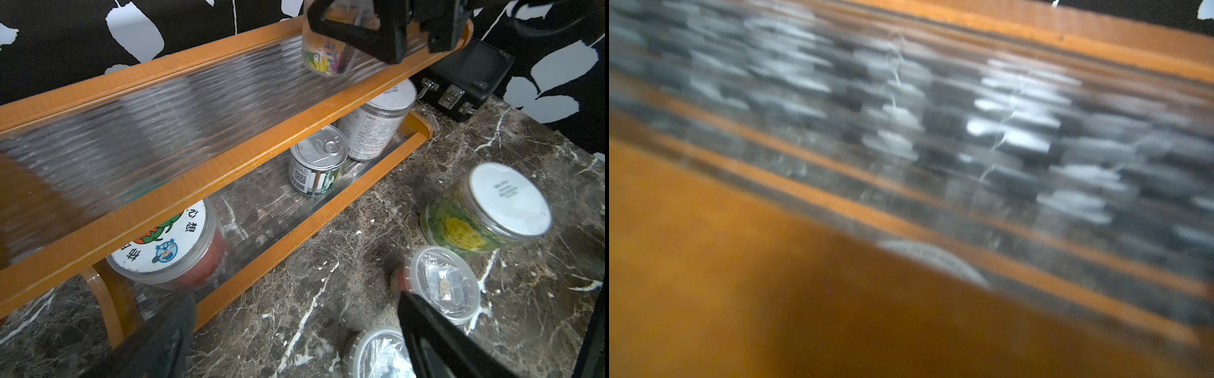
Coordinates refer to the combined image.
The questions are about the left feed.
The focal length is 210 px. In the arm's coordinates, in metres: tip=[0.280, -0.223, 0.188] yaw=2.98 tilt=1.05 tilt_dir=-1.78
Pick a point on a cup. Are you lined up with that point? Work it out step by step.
Cup: at (327, 56)
Spot straight below the gripper: (284, 321)
Error right in the picture ≈ 0.027 m
Error up in the picture ≈ 0.181 m
Picture right, in the arm's axes = (cos(yaw), sin(yaw)) = (cos(2.98), sin(2.98)) = (-0.987, 0.161)
Picture up, in the arm's axes = (-sin(yaw), cos(yaw)) = (-0.161, -0.987)
Move = error right × picture right + error up × picture up = 0.027 × (-0.987, 0.161) + 0.181 × (-0.161, -0.987) = (-0.056, -0.174) m
Target = tip + move = (0.280, -0.223) + (-0.056, -0.174) = (0.224, -0.397) m
Distance to move = √((-0.056)² + (-0.174)²) = 0.183 m
Lined up (within 0.02 m)? 0.183 ≥ 0.02, so no
